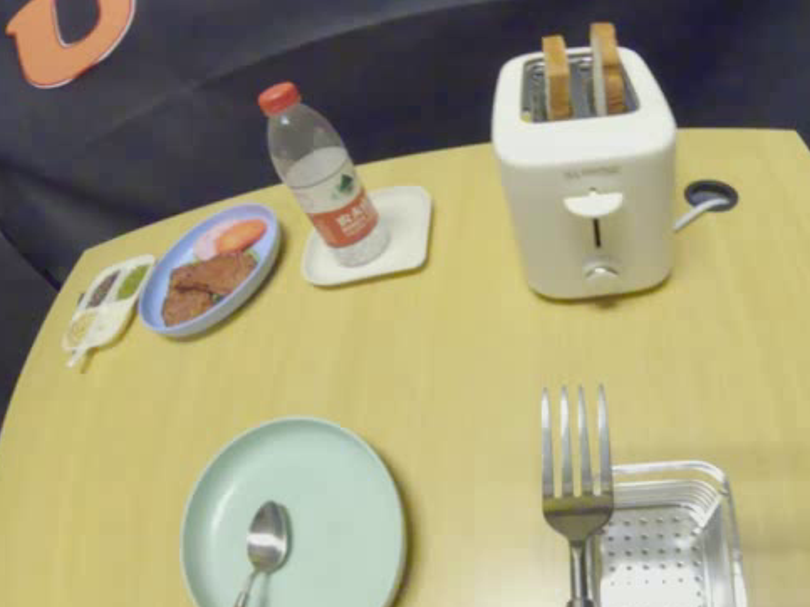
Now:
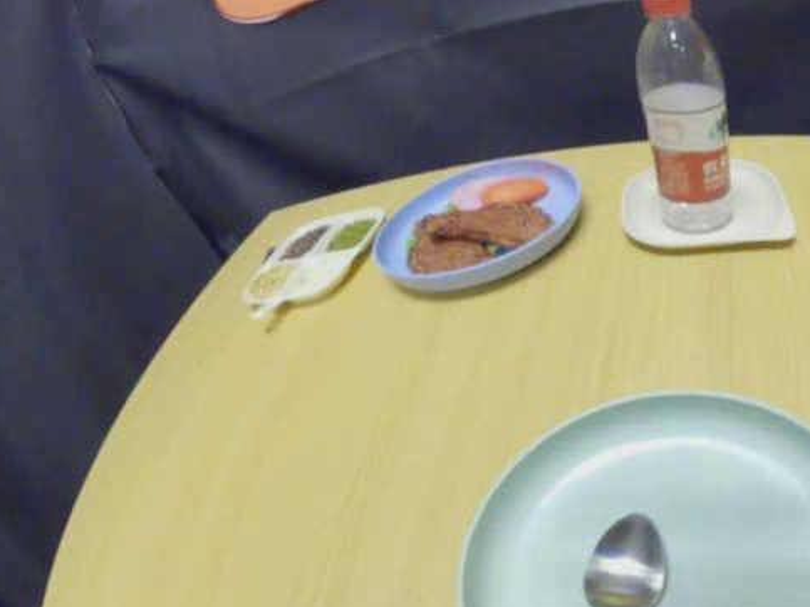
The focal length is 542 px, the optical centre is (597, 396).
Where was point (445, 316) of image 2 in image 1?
[186, 355]
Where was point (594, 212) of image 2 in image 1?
[288, 254]
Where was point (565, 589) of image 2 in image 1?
[239, 552]
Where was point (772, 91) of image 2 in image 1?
[471, 98]
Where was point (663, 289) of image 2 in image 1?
[315, 322]
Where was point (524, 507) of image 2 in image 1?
[214, 500]
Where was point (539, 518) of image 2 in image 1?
[224, 507]
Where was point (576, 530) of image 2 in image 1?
[243, 514]
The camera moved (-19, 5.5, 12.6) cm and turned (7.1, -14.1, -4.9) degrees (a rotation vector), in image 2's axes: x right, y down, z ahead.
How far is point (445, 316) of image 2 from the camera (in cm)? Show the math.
Same point in image 1: (186, 355)
Lens distortion: too large to triangulate
Depth ≈ 42.4 cm
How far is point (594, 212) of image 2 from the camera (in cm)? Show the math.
Same point in image 1: (288, 254)
Lens distortion: too large to triangulate
Depth ≈ 48.1 cm
